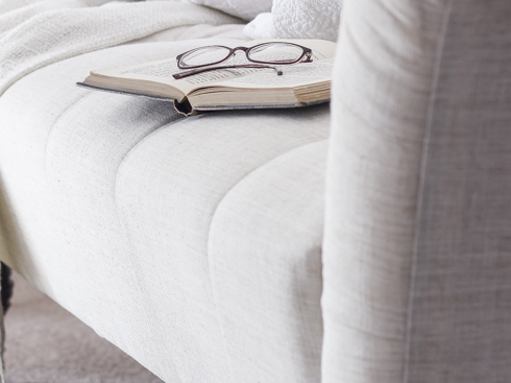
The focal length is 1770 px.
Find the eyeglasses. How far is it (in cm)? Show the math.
Position in the image: (250, 52)
Edge pixels: (177, 63), (311, 52)
Size in pixels = √((311 − 177)² + (63 − 52)²) = 134 px
Physical size ≈ 12.5 cm
Distance from the camera = focal length × physical size / size in pixels = 1770 × 12.5 / 134 = 165.1 cm
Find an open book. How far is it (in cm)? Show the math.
Position in the image: (226, 82)
Edge pixels: (79, 85), (329, 78)
Size in pixels = √((329 − 79)² + (85 − 78)²) = 250 px
Physical size ≈ 21.9 cm
Distance from the camera = focal length × physical size / size in pixels = 1770 × 21.9 / 250 = 155.1 cm
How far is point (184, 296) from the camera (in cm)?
147.1
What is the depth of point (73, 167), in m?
1.62
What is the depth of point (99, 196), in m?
1.58
